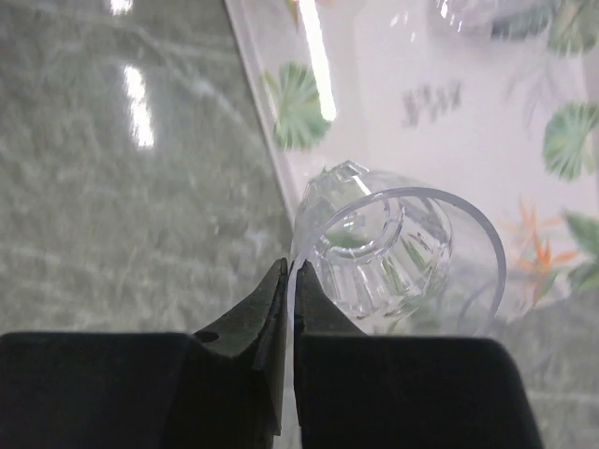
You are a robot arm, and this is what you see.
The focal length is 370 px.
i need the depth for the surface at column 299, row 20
About 0.298 m.
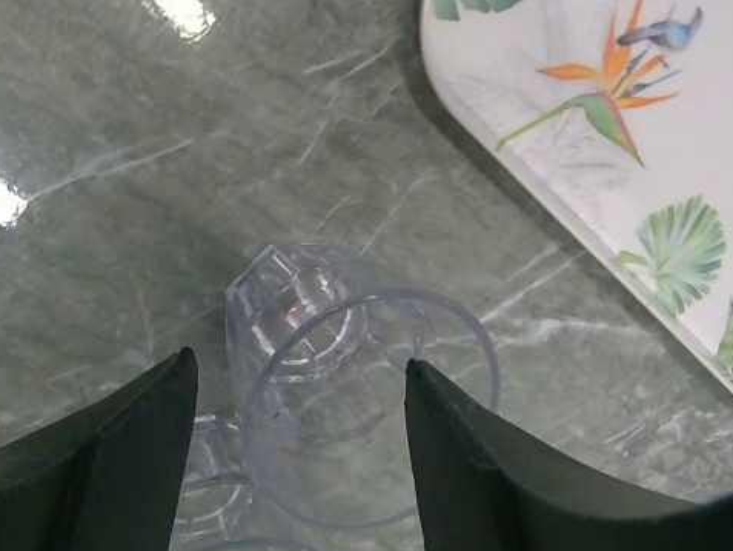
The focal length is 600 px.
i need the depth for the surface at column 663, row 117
About 0.293 m.
